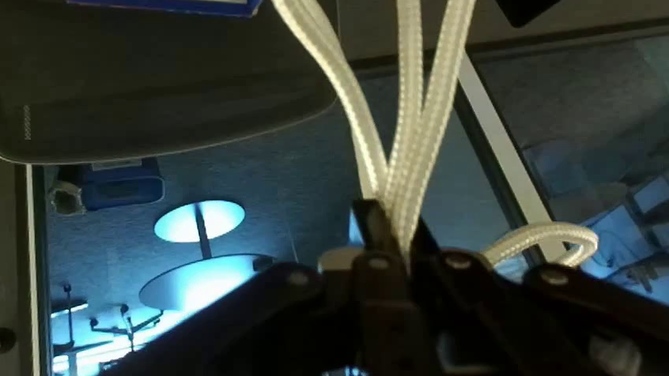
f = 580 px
### So how far away from us is the surface at x=636, y=51 in this picture? (Unit: feet) Digits only.
10.5

### Find the distance between the surface at x=531, y=221 and the camera. (Unit: feet) Digits only.
8.0

### camera to the surface at x=81, y=272 distance pls
(Unit: feet) Digits only.
12.8

### What's the depth to the surface at x=149, y=124? (Unit: feet) Digits only.
2.5

